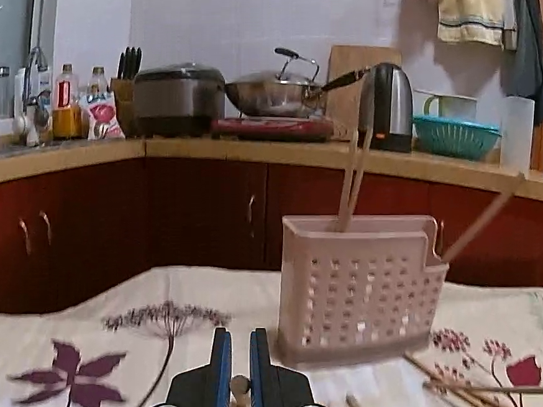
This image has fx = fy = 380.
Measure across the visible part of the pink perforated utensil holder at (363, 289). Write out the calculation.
True size ≈ 15.5 cm
Edge pixels: (363, 216), (364, 360)
Apparent size = √((364 - 363)² + (360 - 216)²) = 144 px
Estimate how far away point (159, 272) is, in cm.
66.1
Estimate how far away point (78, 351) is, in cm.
38.8
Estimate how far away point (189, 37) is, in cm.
143.4
